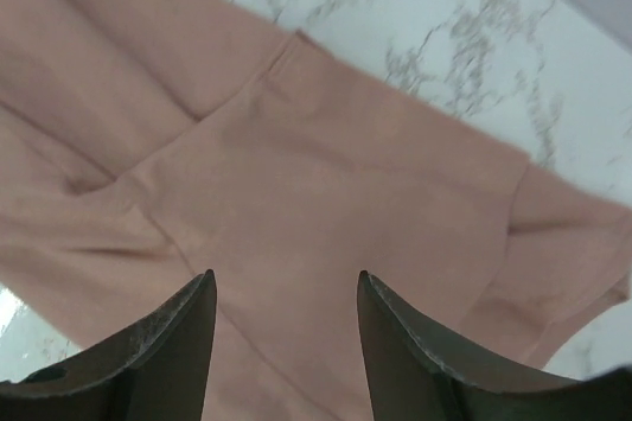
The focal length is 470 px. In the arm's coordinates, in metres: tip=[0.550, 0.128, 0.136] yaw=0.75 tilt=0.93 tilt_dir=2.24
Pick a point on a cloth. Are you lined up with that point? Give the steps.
Cloth: at (126, 134)
Where the gripper would land if lowered straight down: (264, 271)
Gap right in the picture: about -0.078 m
Gap up in the picture: about 0.078 m
Picture right, in the arm's axes = (cos(yaw), sin(yaw)) = (cos(0.75), sin(0.75)) = (0.732, 0.682)
Picture up, in the arm's axes = (-sin(yaw), cos(yaw)) = (-0.682, 0.732)
Move = gap right * picture right + gap up * picture up = -0.078 * (0.732, 0.682) + 0.078 * (-0.682, 0.732) = (-0.110, 0.004) m
Goal = tip + move = (0.550, 0.128) + (-0.110, 0.004) = (0.440, 0.132) m
Length of the move = sqrt((-0.110)^2 + 0.004^2) = 0.110 m
Lined up (within 0.02 m)? 0.110 >= 0.02, so no
